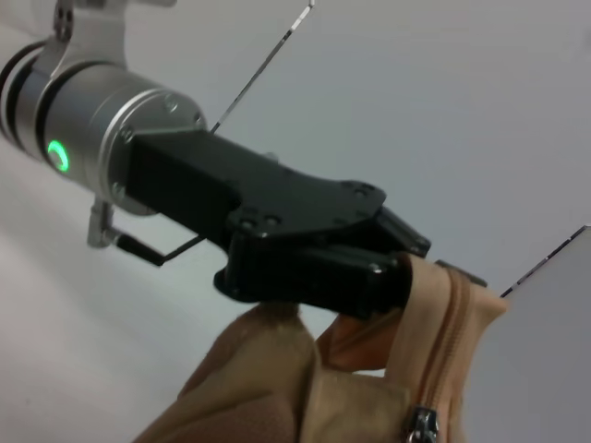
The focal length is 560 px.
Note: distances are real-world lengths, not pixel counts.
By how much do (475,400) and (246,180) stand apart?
528mm

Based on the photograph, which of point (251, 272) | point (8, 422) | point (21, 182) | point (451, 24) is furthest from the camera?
point (451, 24)

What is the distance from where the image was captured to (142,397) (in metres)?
0.41

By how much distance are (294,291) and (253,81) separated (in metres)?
0.48

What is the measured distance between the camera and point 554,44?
58.9cm

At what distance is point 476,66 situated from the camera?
604 millimetres

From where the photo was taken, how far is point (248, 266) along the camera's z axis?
7.12 inches

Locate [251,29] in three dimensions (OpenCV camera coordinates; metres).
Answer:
(-0.054, -0.209, 0.605)

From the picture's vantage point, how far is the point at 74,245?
0.47m

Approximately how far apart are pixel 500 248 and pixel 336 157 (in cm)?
23.1

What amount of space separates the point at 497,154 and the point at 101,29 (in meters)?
0.49

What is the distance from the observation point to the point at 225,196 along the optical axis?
202 mm

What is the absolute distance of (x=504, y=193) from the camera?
0.66m

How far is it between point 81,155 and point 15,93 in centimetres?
5.1

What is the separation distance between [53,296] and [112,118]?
0.24m

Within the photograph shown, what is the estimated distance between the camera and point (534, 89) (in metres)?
0.61

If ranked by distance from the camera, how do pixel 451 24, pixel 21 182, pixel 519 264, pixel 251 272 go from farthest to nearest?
pixel 519 264
pixel 451 24
pixel 21 182
pixel 251 272

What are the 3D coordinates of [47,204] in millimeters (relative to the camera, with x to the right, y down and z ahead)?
(-220, -16, 487)

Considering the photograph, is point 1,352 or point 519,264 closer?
point 1,352

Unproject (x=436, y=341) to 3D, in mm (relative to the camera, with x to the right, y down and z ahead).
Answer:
(43, 38, 179)

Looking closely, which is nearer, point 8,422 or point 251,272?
point 251,272

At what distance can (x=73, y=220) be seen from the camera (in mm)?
495
